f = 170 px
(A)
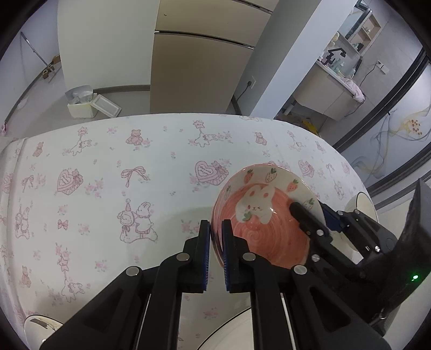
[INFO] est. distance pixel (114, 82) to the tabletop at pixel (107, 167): 1468 millimeters
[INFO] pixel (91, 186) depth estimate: 163 millimeters
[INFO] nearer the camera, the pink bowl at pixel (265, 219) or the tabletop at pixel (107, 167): The pink bowl
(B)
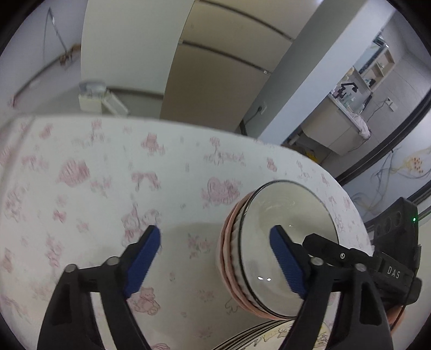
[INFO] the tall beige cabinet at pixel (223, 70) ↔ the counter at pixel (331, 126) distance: 1027 millimeters
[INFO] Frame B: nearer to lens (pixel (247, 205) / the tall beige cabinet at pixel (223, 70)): Pixel (247, 205)
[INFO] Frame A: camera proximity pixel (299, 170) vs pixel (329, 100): Pixel (299, 170)
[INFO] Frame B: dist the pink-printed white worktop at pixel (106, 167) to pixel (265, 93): 1408 millimeters
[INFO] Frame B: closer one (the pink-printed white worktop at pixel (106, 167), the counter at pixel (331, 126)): The pink-printed white worktop
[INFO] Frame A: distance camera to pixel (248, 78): 1199 millimeters
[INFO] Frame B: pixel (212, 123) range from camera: 1061 millimeters
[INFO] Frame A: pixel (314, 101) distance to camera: 1117 millimeters
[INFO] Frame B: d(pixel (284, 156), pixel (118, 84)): 1562 millimeters
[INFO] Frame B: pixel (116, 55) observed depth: 927 millimeters
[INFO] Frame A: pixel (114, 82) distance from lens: 1078 millimeters
